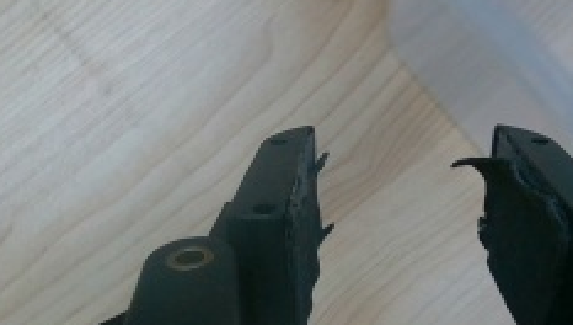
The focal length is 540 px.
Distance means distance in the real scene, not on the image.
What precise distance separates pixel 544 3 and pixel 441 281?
0.128 m

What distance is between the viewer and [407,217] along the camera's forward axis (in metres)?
0.216

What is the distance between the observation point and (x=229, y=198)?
224 mm

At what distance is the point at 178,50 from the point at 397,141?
0.322 ft

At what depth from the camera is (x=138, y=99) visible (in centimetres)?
23.2

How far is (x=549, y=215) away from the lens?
79 mm

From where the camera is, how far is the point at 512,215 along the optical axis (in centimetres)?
9.4

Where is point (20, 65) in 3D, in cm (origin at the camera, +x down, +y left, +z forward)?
(-3.9, 10.7, 23.8)

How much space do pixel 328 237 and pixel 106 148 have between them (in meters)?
0.097

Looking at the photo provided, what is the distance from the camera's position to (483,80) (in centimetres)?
21.8

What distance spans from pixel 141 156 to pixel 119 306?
0.201 feet

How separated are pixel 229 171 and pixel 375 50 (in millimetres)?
79

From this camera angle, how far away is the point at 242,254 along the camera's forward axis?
0.271ft

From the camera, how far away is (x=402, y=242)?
0.707 feet

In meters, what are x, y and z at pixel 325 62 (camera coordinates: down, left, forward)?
(-0.042, -0.017, 0.226)

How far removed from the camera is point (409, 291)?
213 millimetres

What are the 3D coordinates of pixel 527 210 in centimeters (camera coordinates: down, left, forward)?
(0.8, -4.2, 8.7)

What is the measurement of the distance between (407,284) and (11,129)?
0.569 feet
